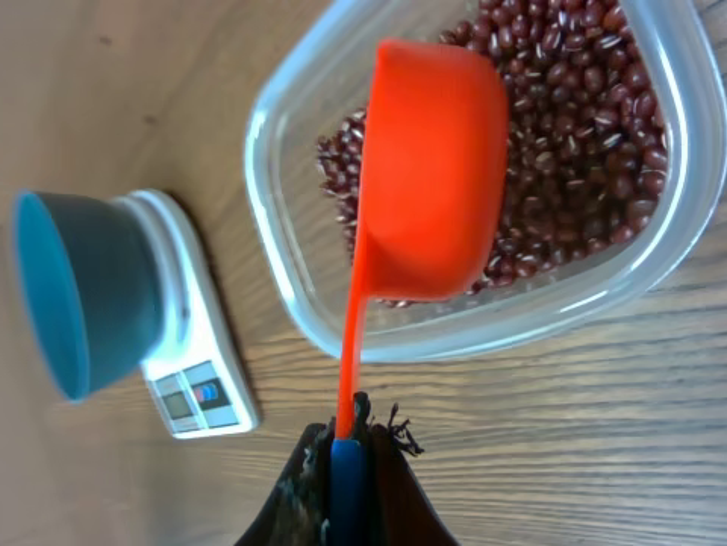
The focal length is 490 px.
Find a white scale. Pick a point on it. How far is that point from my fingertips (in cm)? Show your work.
Where the fingertips would meet: at (361, 451), depth ≈ 9.5 cm
White scale: at (190, 364), depth ≈ 40.8 cm
Ahead = object depth - fingertip depth = 40.8 - 9.5 = 31.3 cm
Right of the fingertips ≈ -14.3 cm
Down from the fingertips ≈ 4.3 cm
Total distance = √(ahead² + right² + down²) = √(31.3² + (-14.3)² + 4.3²) = 34.7 cm
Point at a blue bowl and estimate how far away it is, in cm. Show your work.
Location: (85, 264)
Edges: (65, 194), (115, 379)
Size in pixels = √((115 - 65)² + (379 - 194)²) = 192 px
Real size ≈ 13.8 cm
Depth = focal length · real size / size in pixels = 490 · 13.8 / 192 = 35.2 cm
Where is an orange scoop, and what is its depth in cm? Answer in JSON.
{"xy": [435, 138], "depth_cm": 9.5}
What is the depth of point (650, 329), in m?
0.179
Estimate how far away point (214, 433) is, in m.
0.415
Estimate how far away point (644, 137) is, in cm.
13.6
